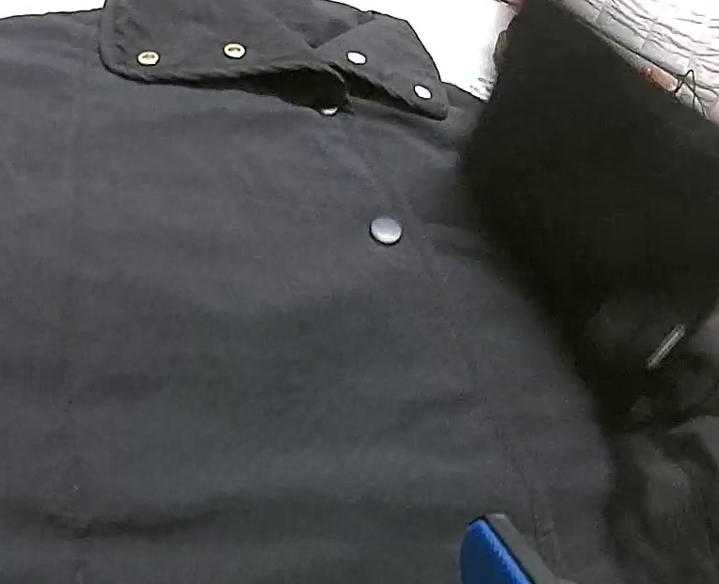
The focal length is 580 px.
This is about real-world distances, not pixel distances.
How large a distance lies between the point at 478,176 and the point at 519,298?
76mm

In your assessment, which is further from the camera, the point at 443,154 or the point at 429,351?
the point at 443,154

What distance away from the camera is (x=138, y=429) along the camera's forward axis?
0.441 feet

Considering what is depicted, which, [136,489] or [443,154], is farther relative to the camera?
[443,154]

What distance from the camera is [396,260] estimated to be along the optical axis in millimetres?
236

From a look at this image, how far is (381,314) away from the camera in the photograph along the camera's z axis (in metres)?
0.21

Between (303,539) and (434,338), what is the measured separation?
100 millimetres

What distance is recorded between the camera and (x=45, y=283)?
151 millimetres

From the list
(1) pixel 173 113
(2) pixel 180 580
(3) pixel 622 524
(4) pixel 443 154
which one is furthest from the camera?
(4) pixel 443 154

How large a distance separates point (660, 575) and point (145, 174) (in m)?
0.25

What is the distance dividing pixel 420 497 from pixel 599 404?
11.5 centimetres

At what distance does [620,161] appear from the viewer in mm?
232

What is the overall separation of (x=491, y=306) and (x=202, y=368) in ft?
0.45

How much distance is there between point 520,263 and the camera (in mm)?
280

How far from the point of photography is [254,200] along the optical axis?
0.722 feet

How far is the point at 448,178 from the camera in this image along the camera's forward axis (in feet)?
0.99

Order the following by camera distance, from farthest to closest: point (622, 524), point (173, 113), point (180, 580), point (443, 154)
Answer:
point (443, 154) > point (173, 113) > point (622, 524) > point (180, 580)

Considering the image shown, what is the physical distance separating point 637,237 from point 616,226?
11mm

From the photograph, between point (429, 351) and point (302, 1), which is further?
point (302, 1)

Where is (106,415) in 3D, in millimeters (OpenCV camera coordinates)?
(-63, 31, 133)

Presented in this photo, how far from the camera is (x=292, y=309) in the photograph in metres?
0.19

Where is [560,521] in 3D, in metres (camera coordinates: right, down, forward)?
(0.071, 0.073, 0.176)

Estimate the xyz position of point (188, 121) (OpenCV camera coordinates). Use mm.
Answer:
(-71, -76, 237)
